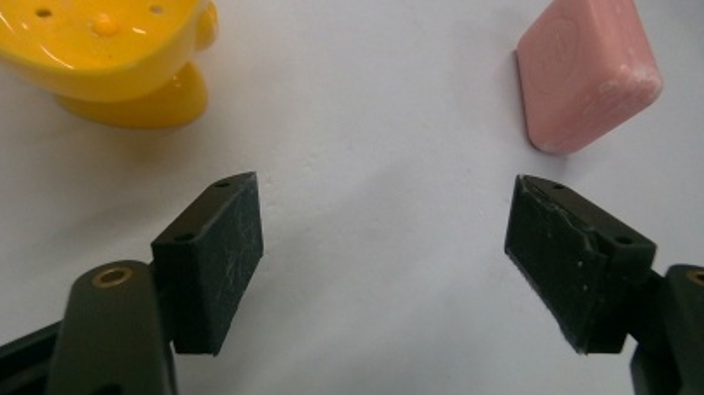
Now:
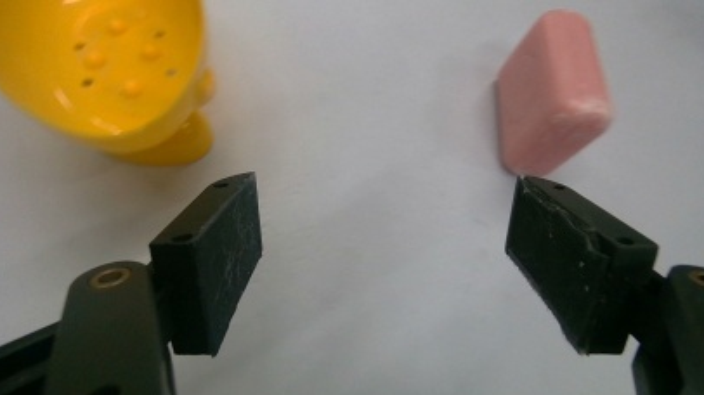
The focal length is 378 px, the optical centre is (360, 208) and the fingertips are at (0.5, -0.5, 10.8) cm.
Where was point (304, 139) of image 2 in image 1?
[314, 104]
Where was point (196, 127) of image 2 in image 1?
[188, 82]
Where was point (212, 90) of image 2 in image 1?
[215, 32]
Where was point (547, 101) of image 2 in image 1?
[590, 68]
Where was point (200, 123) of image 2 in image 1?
[193, 78]
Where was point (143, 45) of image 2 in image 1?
out of view
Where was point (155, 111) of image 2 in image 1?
[138, 53]
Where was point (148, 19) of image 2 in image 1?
out of view
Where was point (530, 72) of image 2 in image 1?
[565, 37]
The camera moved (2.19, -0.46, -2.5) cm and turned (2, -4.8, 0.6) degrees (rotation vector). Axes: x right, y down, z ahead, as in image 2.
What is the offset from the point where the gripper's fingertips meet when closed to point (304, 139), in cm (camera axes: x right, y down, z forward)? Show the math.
Same point in image 1: (314, 104)
Lens distortion: small
With the camera's turn undone = (314, 104) rotated by (-2, 4.8, -0.6) degrees = (345, 119)
Disparity in x = 345 − 304 = 41 px
Pixels from centre = 345 − 360 = -15 px
Depth = (focal length × move right − pixels from centre × move ahead) / disparity = (378 × 2.19 − (-15) × (-2.5)) / 41 = (827.82 − 37.5) / 41 = 790.32 / 41 = 19.3 cm
Right of the camera = (x − centre x) × depth / focal length = (304 − 360) × 19.3 / 378 = -2.9 cm
Down from the camera = (y − centre y) × depth / focal length = (139 − 208) × 19.3 / 378 = -3.5 cm
From the fingertips = (right, down, depth) − fingertips = (-2.9, -3.5, 19.3) − (0.5, -0.5, 10.8) = (-3.4, -3.0, 8.5) cm
If I closed now, would that point be between the fingertips? no
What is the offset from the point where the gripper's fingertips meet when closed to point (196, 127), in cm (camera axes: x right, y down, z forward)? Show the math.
Same point in image 1: (188, 82)
Lens distortion: small
With the camera's turn undone = (188, 82) rotated by (-2, 4.8, -0.6) degrees = (225, 102)
Disparity in x = 225 − 196 = 29 px
Pixels from centre = 225 − 360 = -135 px
Depth = (focal length × move right − pixels from centre × move ahead) / disparity = (378 × 2.19 − (-135) × (-2.5)) / 29 = (827.82 − 337.5) / 29 = 490.32 / 29 = 16.9 cm
Right of the camera = (x − centre x) × depth / focal length = (196 − 360) × 16.9 / 378 = -7.3 cm
Down from the camera = (y − centre y) × depth / focal length = (127 − 208) × 16.9 / 378 = -3.6 cm
From the fingertips = (right, down, depth) − fingertips = (-7.3, -3.6, 16.9) − (0.5, -0.5, 10.8) = (-7.8, -3.1, 6.1) cm
If I closed now, would that point be between the fingertips? no
